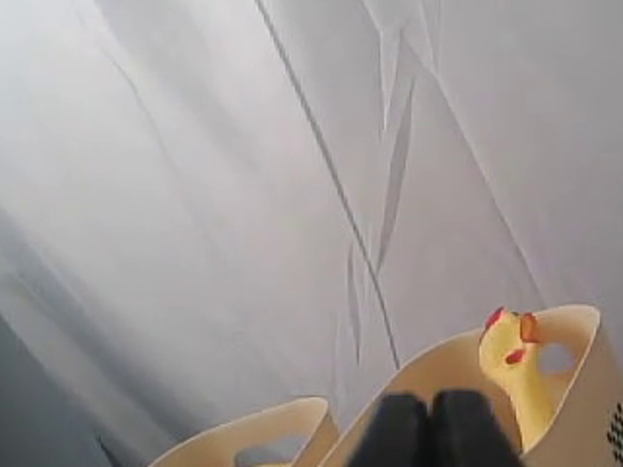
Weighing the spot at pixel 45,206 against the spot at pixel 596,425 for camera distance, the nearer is the spot at pixel 596,425.
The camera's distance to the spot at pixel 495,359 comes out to 710 mm.
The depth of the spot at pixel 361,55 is 825 mm.
